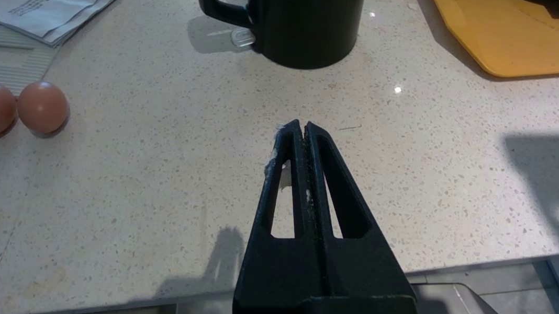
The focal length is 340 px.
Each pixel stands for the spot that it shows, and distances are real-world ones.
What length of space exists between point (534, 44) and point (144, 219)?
49.9cm

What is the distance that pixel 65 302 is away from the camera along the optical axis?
280mm

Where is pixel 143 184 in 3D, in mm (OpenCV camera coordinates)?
(-133, 27, 330)

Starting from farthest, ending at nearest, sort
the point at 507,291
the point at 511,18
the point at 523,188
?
the point at 507,291 > the point at 511,18 > the point at 523,188

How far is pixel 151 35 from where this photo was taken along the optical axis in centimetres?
42.7

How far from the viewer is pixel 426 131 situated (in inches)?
14.28

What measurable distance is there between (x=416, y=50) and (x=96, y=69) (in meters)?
0.395

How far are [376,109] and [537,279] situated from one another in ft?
3.625

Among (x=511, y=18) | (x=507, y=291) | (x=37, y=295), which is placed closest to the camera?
(x=37, y=295)

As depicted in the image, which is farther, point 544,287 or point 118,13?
point 544,287

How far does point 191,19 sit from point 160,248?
303 mm

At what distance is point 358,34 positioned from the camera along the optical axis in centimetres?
43.3

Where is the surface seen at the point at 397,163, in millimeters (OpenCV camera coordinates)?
(120, 6, 345)

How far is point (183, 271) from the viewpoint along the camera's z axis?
11.51 inches

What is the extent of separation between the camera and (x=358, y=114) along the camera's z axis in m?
0.373

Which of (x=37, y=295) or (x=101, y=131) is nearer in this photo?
(x=37, y=295)

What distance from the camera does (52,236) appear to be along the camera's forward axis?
0.305m

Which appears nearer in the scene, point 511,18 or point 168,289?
point 168,289

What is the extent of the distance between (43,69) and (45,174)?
0.144m

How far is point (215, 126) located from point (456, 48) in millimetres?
314

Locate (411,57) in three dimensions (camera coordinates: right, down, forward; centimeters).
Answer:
(16.3, -12.3, 41.4)

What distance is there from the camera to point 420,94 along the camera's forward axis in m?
0.387

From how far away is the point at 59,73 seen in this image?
39.5 cm
